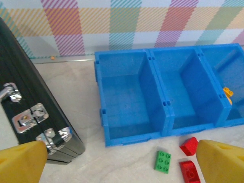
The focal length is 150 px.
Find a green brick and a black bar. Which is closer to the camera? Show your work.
Green brick: pixel (163, 161), depth: about 37.6 cm
Black bar: pixel (51, 103), depth: about 22.2 cm
Depths: 22.2 < 37.6
Answer: black bar
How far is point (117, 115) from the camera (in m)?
0.44
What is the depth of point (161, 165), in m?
0.38
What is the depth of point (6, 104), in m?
0.21
